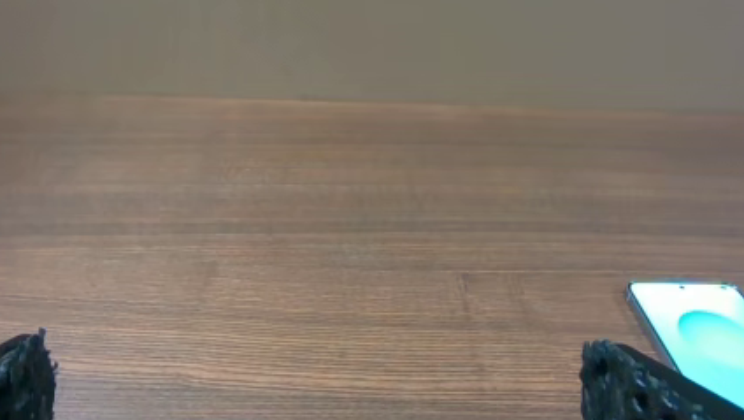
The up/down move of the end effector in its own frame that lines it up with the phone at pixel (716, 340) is 157mm down.
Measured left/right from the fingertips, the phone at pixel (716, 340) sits 221mm right.
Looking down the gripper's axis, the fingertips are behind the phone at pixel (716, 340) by 175mm.
